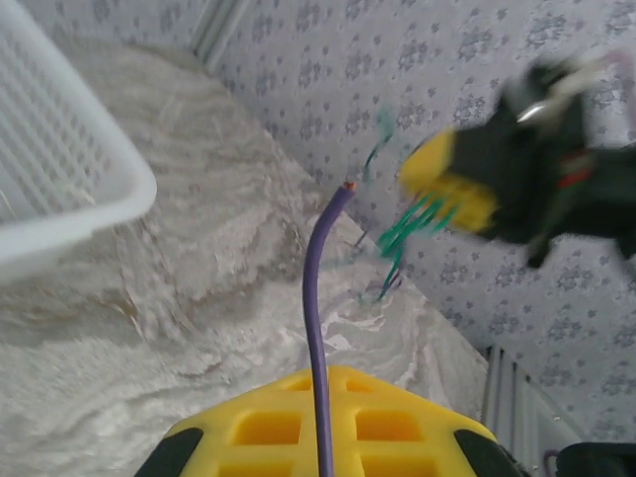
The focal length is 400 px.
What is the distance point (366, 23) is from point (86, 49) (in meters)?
0.389

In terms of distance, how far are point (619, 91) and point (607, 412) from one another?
48.2cm

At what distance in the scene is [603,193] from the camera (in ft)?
0.690

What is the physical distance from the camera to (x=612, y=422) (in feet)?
2.017

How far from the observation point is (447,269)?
66.1 centimetres

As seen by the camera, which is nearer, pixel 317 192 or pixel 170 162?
pixel 170 162

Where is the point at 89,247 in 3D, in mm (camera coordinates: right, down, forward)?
(-185, 7, 322)

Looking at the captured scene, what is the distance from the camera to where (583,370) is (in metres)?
0.612

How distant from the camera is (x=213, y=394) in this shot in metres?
0.305

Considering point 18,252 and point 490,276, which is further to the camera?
point 490,276

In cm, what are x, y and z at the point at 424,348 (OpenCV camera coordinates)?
(14.0, 14.5, 51.9)

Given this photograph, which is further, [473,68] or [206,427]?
[473,68]

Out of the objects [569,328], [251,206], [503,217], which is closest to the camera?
[503,217]

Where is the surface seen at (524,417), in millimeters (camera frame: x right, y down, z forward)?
(293, 255, 556)

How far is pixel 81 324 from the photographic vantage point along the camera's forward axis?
0.915 ft

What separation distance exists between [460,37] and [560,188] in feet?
1.458

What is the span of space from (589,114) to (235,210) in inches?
14.06

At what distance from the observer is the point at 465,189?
231mm

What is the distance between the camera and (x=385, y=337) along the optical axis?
485 mm

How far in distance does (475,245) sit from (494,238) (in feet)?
1.323

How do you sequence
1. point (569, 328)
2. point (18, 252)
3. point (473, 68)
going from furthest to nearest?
point (569, 328)
point (473, 68)
point (18, 252)

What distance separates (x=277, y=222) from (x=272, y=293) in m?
0.118

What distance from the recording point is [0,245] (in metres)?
0.177
